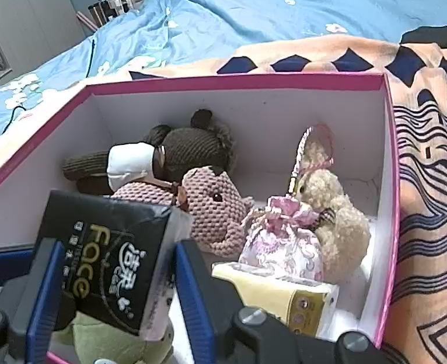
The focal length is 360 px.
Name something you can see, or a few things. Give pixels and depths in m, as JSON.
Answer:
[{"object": "small beige bear", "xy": [335, 215], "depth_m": 0.224}, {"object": "pack", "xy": [113, 256], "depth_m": 0.120}, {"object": "green plush", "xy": [119, 349], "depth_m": 0.186}, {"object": "pink pouch", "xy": [282, 244], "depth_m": 0.229}]

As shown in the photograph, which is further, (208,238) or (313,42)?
(313,42)

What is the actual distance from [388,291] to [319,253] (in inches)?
3.57

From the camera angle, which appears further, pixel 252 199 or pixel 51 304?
pixel 252 199

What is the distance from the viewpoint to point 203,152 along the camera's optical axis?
29.8 cm

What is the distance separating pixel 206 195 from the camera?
26.1 centimetres

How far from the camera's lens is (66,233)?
129 millimetres

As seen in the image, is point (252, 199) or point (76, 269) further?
point (252, 199)

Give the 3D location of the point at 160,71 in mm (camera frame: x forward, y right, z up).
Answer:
(630, -111, 202)

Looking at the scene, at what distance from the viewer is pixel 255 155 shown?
32.4 cm

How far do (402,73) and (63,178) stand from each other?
42.4 centimetres

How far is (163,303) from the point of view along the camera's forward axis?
12.0 centimetres

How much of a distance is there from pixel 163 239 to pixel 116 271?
0.068 feet

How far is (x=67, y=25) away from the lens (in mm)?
2537

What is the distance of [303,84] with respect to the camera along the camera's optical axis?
0.266 meters

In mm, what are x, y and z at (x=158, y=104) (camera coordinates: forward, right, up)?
(332, -61, 73)

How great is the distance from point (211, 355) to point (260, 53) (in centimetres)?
50.2

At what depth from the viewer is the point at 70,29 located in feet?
8.443
